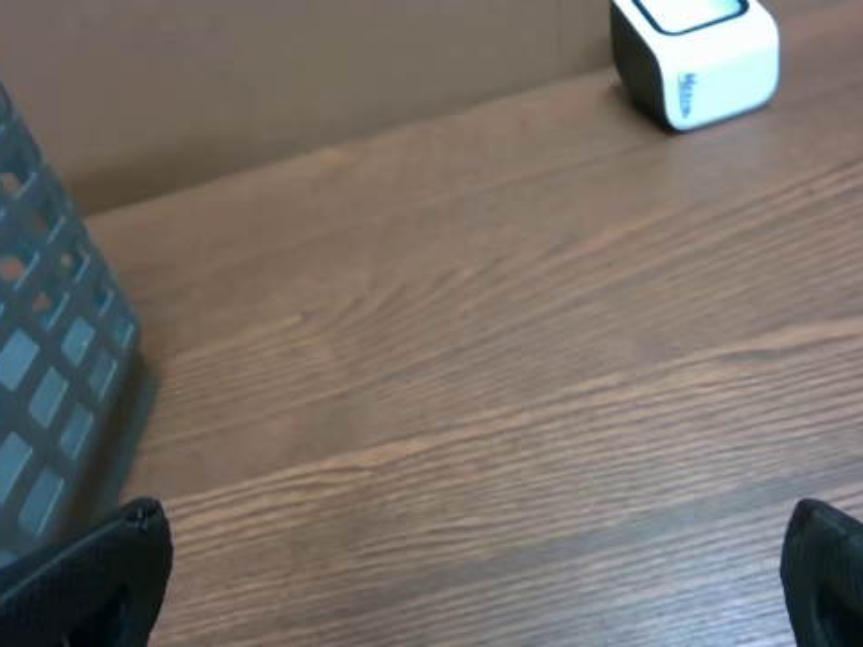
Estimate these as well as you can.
side-to-side offset of the grey plastic basket located at (15, 326) from fingertips
Measure in inches. Round it. Leave out the unit. Use signs: + is right.
-7

How far must you still advance to be level with the grey plastic basket located at (15, 326)? Measure in inches. Round it. Leave out the unit.
5

